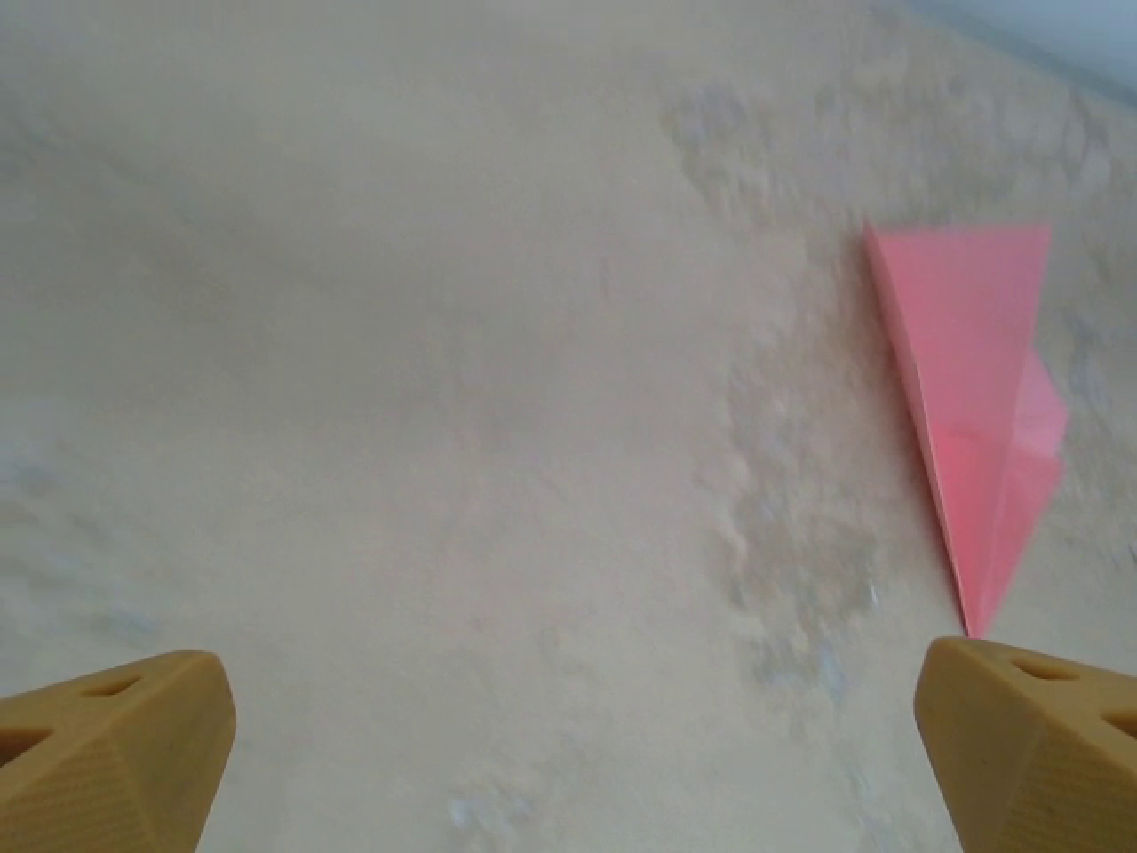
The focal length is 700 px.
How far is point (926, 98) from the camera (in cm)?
41.8
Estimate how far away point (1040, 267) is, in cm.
37.6
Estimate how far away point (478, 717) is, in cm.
23.7
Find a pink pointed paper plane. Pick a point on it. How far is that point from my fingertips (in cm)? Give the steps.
Where the fingertips would meet: pixel (567, 674), depth ≈ 9.4 cm
Pink pointed paper plane: pixel (962, 292), depth ≈ 35.0 cm
Forward = object depth − fingertip depth = 35.0 − 9.4 = 25.6 cm
Right of the fingertips ≈ 20.4 cm
Down from the fingertips ≈ -10.0 cm
Straight-line distance = √(forward² + right² + down²) = √(25.6² + 20.4² + (-10.0)²) = 34.2 cm
